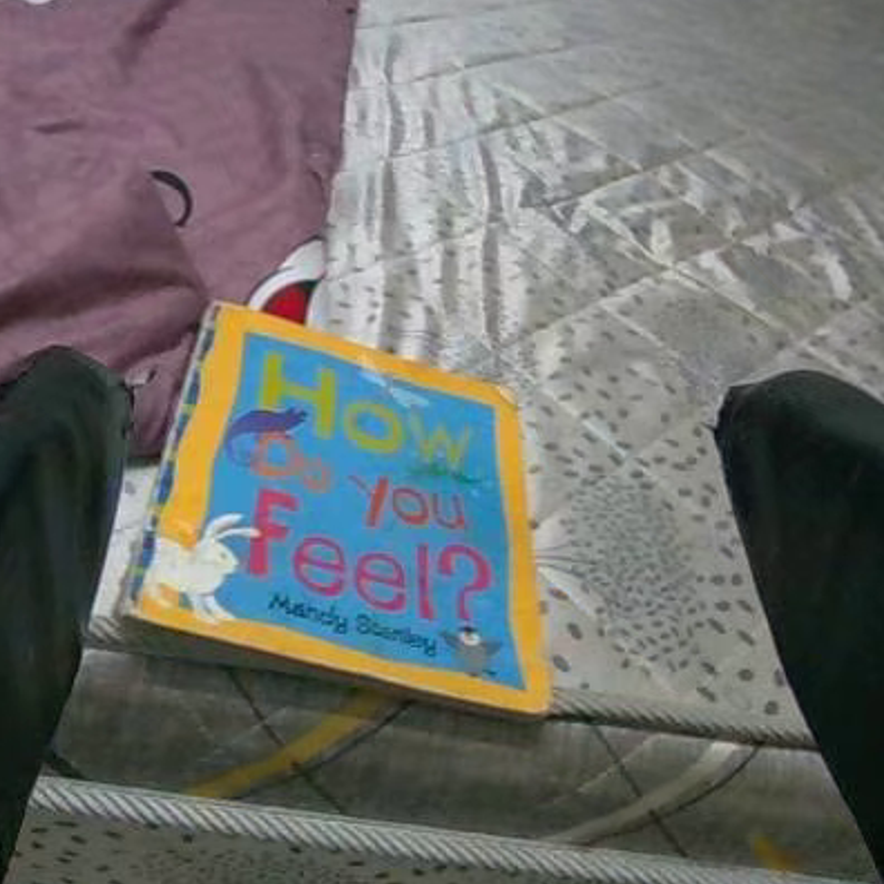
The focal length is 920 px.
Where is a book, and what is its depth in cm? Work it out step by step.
Pixel: (340, 525)
Edge pixels: (164, 458), (535, 568)
Span in pixels = √((535 - 164)² + (568 - 458)²) = 387 px
Physical span ≈ 16.5 cm
Distance = focal length × physical span / span in pixels = 920 × 16.5 / 387 = 39.2 cm
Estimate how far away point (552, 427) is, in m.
0.481
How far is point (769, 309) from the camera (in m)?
0.616
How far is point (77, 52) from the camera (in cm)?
60.4
